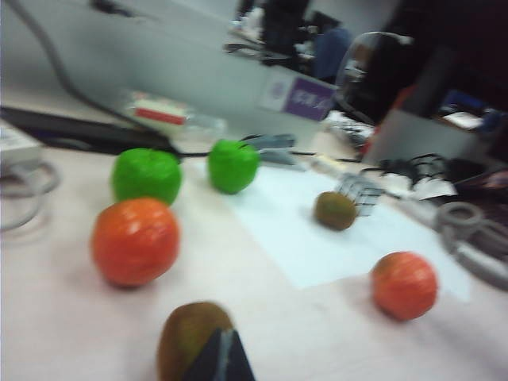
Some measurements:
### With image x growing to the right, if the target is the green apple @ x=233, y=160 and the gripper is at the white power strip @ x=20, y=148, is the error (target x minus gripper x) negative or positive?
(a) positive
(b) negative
(a) positive

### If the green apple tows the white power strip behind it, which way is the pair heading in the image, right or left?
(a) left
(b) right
(b) right

